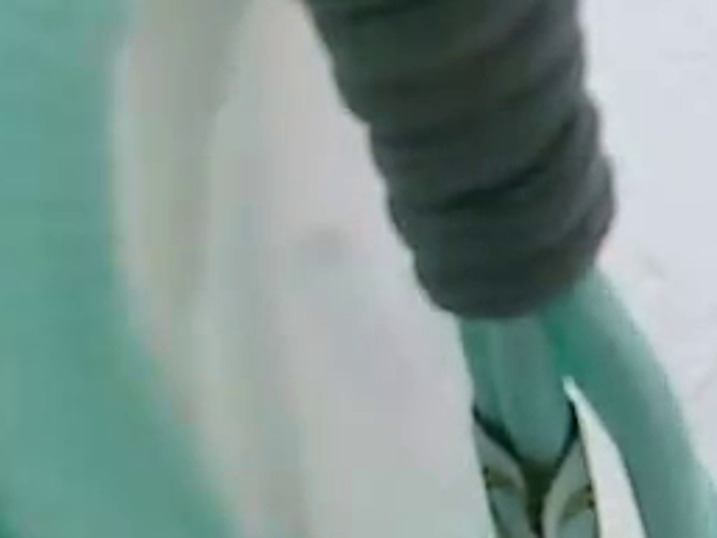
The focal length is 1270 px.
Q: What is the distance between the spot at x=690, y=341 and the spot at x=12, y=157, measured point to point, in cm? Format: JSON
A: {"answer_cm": 19.5}
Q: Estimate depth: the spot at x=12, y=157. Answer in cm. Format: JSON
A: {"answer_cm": 7.2}
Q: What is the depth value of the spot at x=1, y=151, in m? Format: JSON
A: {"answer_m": 0.071}
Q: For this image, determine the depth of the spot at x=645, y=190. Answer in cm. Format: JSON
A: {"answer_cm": 26.3}
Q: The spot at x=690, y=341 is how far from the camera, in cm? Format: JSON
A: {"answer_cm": 24.7}
